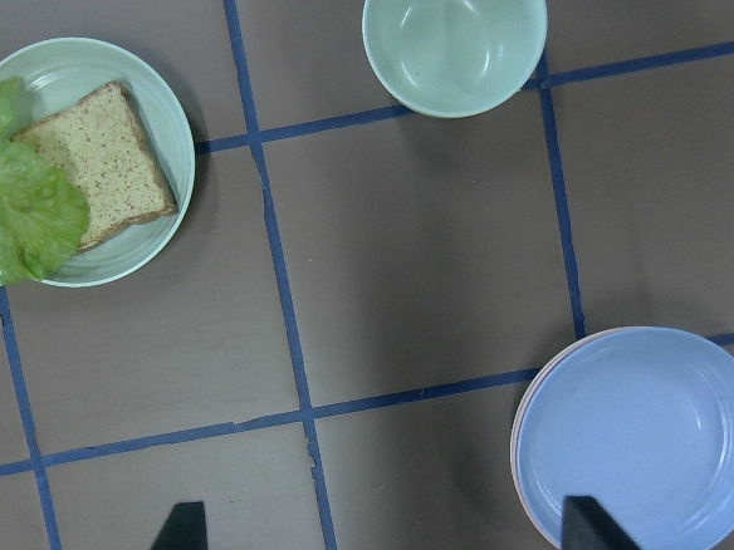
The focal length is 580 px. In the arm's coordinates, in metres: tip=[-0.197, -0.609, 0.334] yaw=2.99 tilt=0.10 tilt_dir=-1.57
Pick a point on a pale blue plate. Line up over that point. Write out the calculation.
Pale blue plate: at (624, 423)
Going straight down, the gripper lands at: (359, 363)
Error right in the picture ≈ 0.224 m
Error up in the picture ≈ -0.054 m
Picture right, in the arm's axes = (cos(yaw), sin(yaw)) = (cos(2.99), sin(2.99)) = (-0.989, 0.151)
Picture up, in the arm's axes = (-sin(yaw), cos(yaw)) = (-0.151, -0.989)
Move = error right × picture right + error up × picture up = 0.224 × (-0.989, 0.151) + (-0.054) × (-0.151, -0.989) = (-0.213, 0.087) m
New position = tip + move = (-0.197, -0.609) + (-0.213, 0.087) = (-0.410, -0.522) m
Length of the move = √((-0.213)² + 0.087²) = 0.230 m
Lined up already (within 0.02 m)? 0.230 ≥ 0.02, so no
